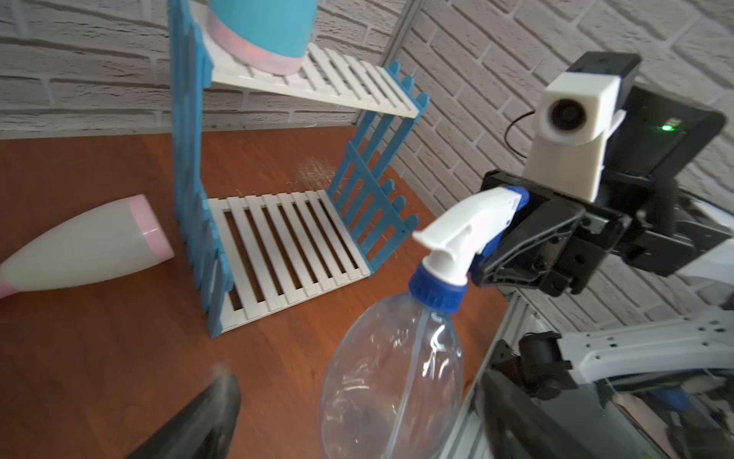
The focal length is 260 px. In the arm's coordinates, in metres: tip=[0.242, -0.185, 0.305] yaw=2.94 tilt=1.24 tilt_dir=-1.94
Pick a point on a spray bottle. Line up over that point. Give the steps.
Spray bottle: at (419, 362)
Going straight down, the gripper lands at: (250, 451)
Error right in the picture ≈ 0.045 m
Error up in the picture ≈ 0.019 m
Picture right, in the arm's axes = (cos(yaw), sin(yaw)) = (cos(2.94), sin(2.94)) = (-0.980, 0.200)
Picture up, in the arm's axes = (-sin(yaw), cos(yaw)) = (-0.200, -0.980)
Move = error right × picture right + error up × picture up = 0.045 × (-0.980, 0.200) + 0.019 × (-0.200, -0.980) = (-0.048, -0.010) m
Goal = tip + move = (0.242, -0.185) + (-0.048, -0.010) = (0.194, -0.195) m
Distance to move = √((-0.048)² + (-0.010)²) = 0.049 m
Already lined up (within 0.02 m)? 0.049 ≥ 0.02, so no
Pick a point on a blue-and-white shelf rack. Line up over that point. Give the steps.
Blue-and-white shelf rack: at (325, 257)
Going straight down, the gripper lands at: (250, 451)
Error right in the picture ≈ 0.058 m
Error up in the picture ≈ 0.269 m
Picture right, in the arm's axes = (cos(yaw), sin(yaw)) = (cos(2.94), sin(2.94)) = (-0.980, 0.200)
Picture up, in the arm's axes = (-sin(yaw), cos(yaw)) = (-0.200, -0.980)
Move = error right × picture right + error up × picture up = 0.058 × (-0.980, 0.200) + 0.269 × (-0.200, -0.980) = (-0.111, -0.252) m
Goal = tip + move = (0.242, -0.185) + (-0.111, -0.252) = (0.131, -0.437) m
Distance to move = √((-0.111)² + (-0.252)²) = 0.275 m
Already lined up (within 0.02 m)? 0.275 ≥ 0.02, so no
